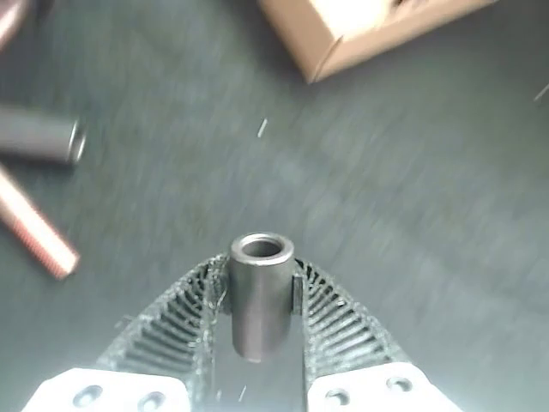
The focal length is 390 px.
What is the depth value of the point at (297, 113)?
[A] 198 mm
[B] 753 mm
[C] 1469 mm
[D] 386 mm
A
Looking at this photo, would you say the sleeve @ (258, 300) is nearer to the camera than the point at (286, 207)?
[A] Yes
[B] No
A
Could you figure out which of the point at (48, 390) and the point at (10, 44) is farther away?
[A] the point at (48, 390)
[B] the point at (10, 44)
B
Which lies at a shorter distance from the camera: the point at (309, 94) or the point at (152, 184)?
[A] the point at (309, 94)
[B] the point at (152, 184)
B
